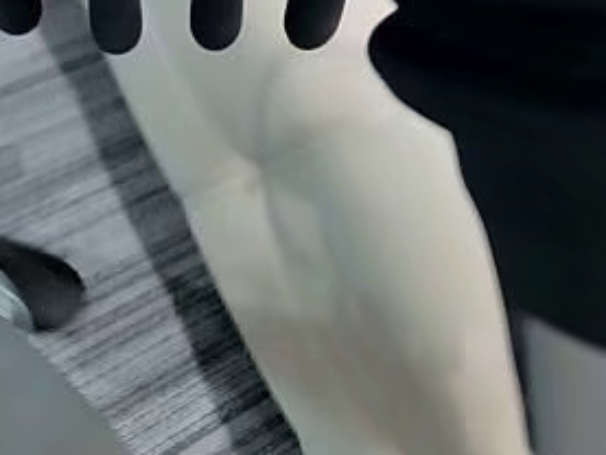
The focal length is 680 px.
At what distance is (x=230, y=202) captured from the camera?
481mm

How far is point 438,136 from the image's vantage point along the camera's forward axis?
1.317 ft

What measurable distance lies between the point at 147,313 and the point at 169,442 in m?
0.103

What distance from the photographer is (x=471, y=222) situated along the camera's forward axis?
39.5 cm

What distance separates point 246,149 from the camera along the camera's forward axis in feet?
1.481

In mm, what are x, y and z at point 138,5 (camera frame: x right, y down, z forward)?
(-45, -61, 178)

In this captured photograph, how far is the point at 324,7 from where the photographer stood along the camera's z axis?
0.166 meters

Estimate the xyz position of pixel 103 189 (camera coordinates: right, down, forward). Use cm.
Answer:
(-17.3, -3.3, 57.7)

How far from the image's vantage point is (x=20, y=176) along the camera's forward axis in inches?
21.78

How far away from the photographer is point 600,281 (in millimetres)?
69

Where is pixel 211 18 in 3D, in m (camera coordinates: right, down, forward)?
(-0.025, -0.057, 0.180)

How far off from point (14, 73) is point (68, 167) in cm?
9.9

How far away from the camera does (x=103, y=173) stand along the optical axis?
57.9 centimetres

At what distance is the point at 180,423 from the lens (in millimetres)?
573
